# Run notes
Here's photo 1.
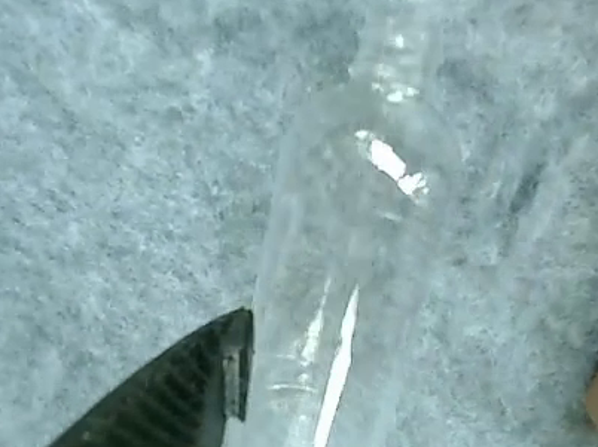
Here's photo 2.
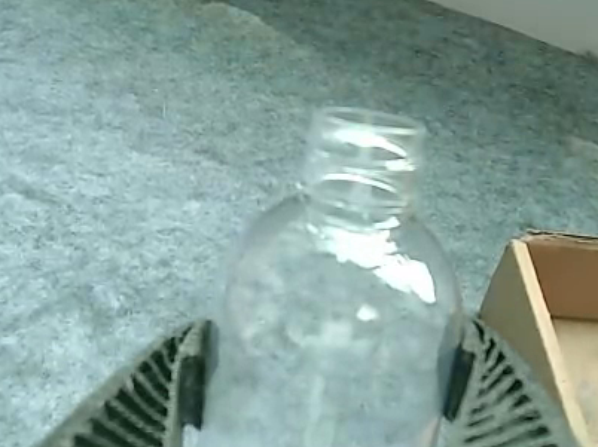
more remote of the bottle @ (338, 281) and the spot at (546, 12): The spot at (546, 12).
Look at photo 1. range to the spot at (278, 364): 19 centimeters.
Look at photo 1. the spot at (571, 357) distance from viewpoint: 19 centimeters.
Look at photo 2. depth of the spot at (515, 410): 10 centimeters.
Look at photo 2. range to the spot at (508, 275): 23 centimeters.
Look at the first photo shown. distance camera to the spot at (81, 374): 20 centimeters.
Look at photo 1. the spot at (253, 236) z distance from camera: 18 centimeters.
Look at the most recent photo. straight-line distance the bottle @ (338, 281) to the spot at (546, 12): 37 centimeters.
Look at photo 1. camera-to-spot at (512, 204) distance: 18 centimeters.
